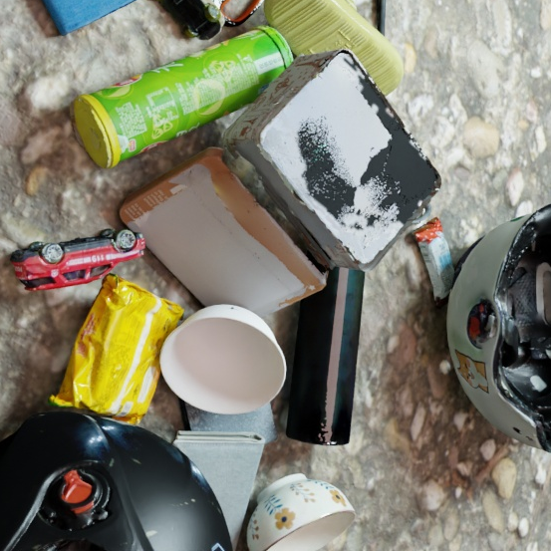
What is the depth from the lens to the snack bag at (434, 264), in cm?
106.5
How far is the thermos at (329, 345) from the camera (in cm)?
96.4
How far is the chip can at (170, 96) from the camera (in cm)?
87.5
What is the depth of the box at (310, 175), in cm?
85.6
